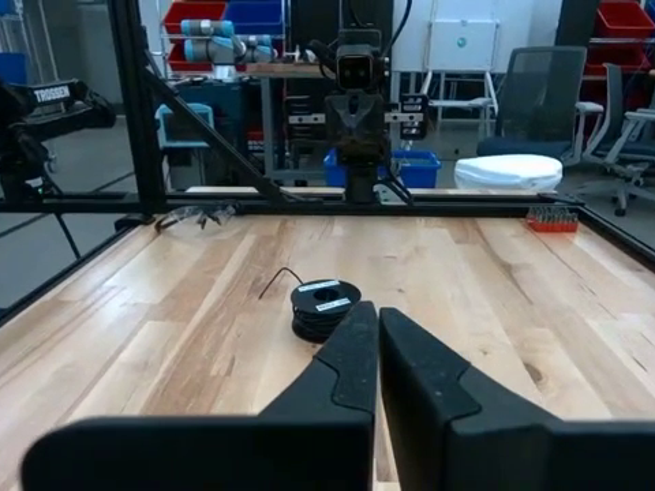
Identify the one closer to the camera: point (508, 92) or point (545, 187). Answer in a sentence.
The nearer to the camera, of point (508, 92) and point (545, 187), is point (545, 187).
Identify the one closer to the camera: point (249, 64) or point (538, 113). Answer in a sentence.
The nearer to the camera, of point (249, 64) and point (538, 113), is point (249, 64).
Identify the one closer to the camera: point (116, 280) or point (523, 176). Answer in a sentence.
The nearer to the camera, of point (116, 280) and point (523, 176), is point (116, 280).
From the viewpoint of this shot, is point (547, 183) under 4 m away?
Yep
